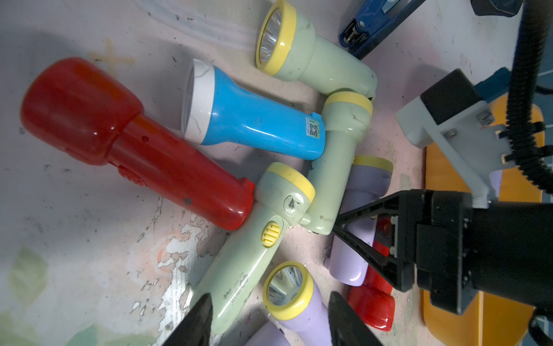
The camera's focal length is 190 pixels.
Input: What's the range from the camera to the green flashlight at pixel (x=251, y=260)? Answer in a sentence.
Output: The green flashlight at pixel (x=251, y=260) sits about 5.4in away.
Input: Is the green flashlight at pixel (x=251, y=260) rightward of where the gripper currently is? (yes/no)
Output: no
